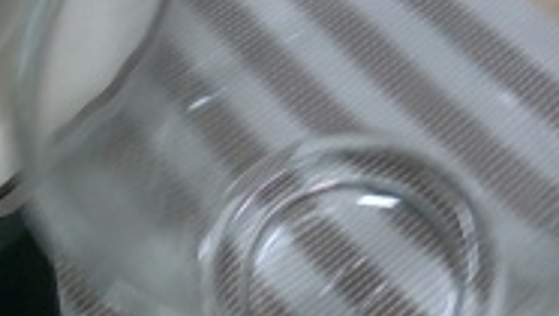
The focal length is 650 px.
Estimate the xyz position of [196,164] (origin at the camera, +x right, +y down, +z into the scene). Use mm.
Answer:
(-20, 2, 162)

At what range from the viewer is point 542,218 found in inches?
5.80

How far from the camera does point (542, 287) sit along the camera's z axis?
0.139 metres

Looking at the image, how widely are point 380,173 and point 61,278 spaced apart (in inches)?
3.08

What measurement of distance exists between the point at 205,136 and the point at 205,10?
40mm

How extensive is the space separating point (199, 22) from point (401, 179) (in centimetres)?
7.2

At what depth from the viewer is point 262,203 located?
0.511ft

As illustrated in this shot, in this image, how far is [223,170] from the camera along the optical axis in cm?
16.1

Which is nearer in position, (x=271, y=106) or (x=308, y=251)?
(x=308, y=251)

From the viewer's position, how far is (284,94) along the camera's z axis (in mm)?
170

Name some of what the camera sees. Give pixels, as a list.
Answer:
- empty glass (359, 158)

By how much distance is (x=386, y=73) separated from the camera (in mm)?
170

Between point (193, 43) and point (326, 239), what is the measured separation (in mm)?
67

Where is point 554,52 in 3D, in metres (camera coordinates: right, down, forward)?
(0.072, -0.027, 0.170)

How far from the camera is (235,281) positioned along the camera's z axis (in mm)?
147

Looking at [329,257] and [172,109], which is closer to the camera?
[329,257]

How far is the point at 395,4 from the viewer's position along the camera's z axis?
0.596 ft
